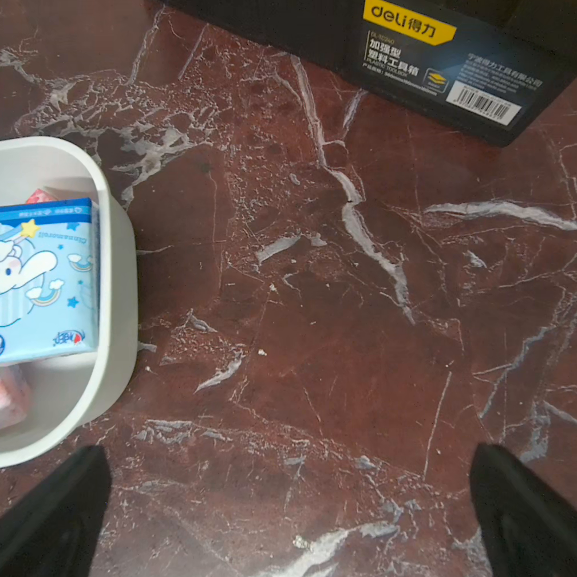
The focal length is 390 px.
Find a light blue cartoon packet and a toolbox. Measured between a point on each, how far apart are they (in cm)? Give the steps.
Light blue cartoon packet: pixel (35, 251), depth ≈ 19.2 cm
Toolbox: pixel (459, 7), depth ≈ 18.9 cm
Difference in the image plane ≈ 23.7 cm
Depth difference = 19.2 − 18.9 = 0.3 cm
Distance = √(difference in the image plane² + depth difference²) = √(23.7² + 0.3²) = 23.7 cm
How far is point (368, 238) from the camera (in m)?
0.268
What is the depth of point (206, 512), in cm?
22.7
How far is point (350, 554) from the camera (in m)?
0.218
